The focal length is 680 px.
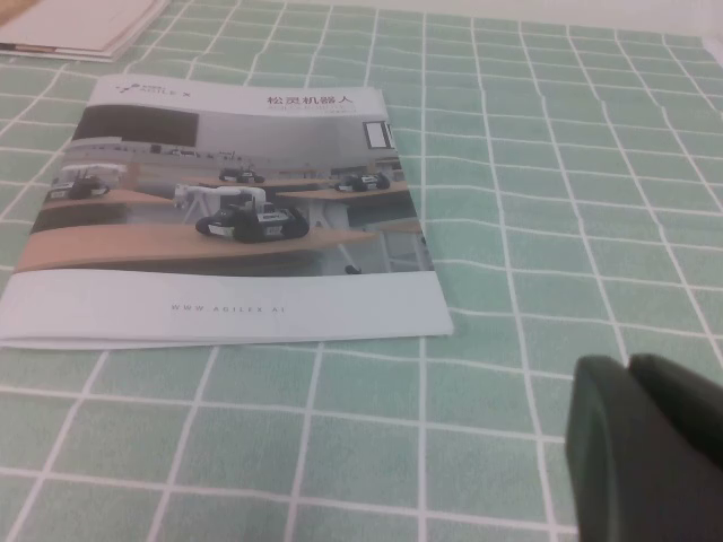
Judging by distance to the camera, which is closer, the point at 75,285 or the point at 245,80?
the point at 75,285

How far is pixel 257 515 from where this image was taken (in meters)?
0.249

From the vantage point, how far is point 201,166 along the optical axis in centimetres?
42.8

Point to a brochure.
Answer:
[227, 226]

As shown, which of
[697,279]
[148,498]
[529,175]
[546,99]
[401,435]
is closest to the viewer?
[148,498]

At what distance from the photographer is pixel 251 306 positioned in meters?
0.332

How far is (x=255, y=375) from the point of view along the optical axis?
0.984ft

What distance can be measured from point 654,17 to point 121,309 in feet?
1.939

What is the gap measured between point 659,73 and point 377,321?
41.3cm

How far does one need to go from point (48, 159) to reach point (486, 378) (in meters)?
0.310

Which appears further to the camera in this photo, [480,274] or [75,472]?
[480,274]

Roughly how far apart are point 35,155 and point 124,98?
7.9 centimetres

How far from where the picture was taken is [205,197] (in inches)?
15.82

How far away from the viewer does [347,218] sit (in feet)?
1.292

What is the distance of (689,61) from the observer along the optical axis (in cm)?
61.6

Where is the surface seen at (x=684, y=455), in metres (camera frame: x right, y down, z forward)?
(0.033, 0.018, 0.068)

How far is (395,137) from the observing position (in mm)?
481

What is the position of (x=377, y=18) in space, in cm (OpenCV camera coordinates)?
(2.4, -25.1, 66.2)
